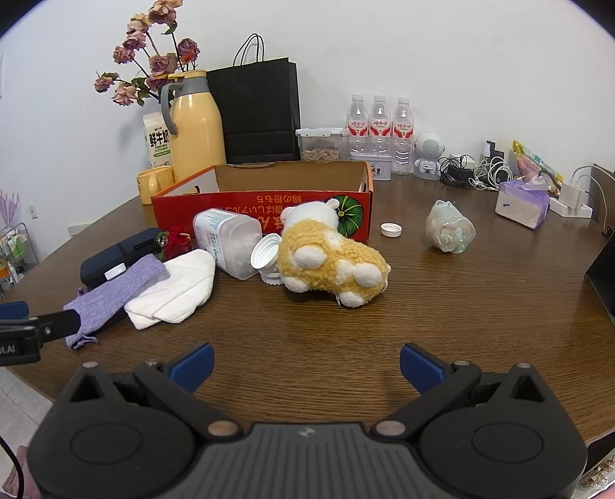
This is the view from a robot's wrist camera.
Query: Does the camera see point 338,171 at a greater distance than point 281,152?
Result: No.
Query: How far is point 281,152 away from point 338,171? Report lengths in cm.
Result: roughly 23.1 cm
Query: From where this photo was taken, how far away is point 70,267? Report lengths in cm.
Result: It's about 36.2 cm away.
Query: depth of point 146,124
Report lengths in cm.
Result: 60.9 cm from the camera.
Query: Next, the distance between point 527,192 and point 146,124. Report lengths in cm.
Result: ~91.7 cm
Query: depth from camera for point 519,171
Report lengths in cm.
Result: Point 519,171 sits about 61.4 cm away.
